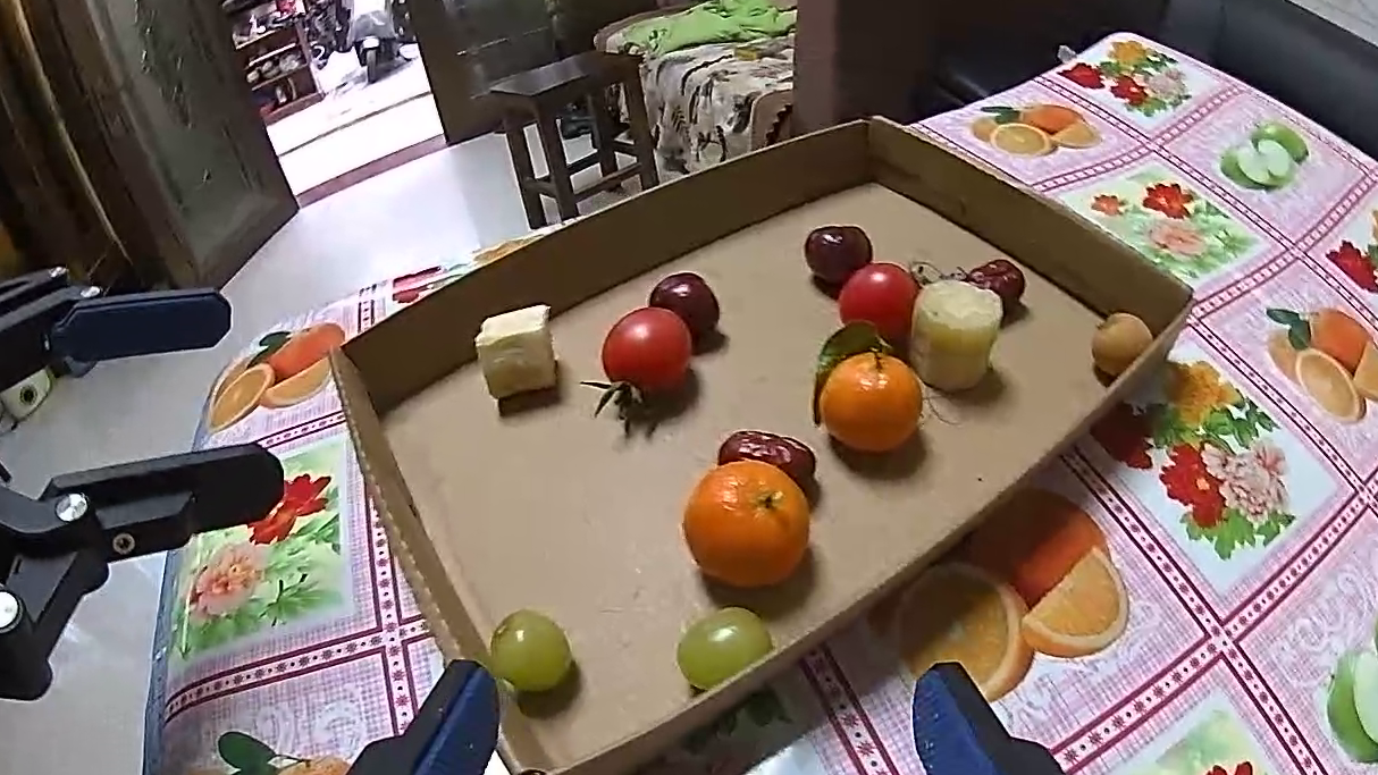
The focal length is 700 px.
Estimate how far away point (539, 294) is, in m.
0.30
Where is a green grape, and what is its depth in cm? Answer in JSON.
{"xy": [717, 646], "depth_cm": 17.7}
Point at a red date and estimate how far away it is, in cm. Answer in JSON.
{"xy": [755, 446], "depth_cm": 21.7}
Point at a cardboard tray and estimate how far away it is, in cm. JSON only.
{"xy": [528, 502], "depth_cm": 23.6}
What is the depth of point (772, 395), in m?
0.26
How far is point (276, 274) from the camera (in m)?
2.15
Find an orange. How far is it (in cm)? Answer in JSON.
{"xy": [749, 512], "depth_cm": 18.9}
